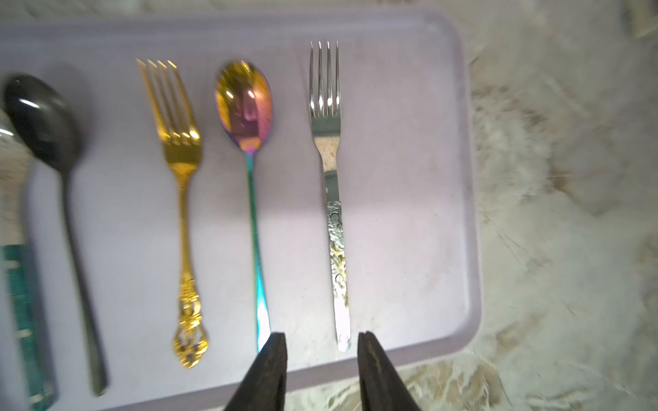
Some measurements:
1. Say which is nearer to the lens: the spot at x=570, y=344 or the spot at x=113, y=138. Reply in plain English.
Between the spot at x=570, y=344 and the spot at x=113, y=138, the one that comes first in depth is the spot at x=113, y=138.
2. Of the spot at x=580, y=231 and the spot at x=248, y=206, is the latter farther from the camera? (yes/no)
no
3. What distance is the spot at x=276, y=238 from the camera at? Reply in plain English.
The range from the camera to the spot at x=276, y=238 is 17.9 cm.
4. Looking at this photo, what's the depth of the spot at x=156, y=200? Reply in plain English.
In camera coordinates, the spot at x=156, y=200 has a depth of 16.6 cm.
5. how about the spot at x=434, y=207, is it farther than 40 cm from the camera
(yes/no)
no
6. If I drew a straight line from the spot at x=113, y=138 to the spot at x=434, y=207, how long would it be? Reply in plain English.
Measured in 3D, the distance from the spot at x=113, y=138 to the spot at x=434, y=207 is 24.6 cm.
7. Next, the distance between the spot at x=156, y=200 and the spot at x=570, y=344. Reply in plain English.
The real-world distance between the spot at x=156, y=200 and the spot at x=570, y=344 is approximately 39.1 cm.
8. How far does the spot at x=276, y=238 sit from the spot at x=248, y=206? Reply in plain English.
The distance separating the spot at x=248, y=206 and the spot at x=276, y=238 is roughly 3.1 cm.
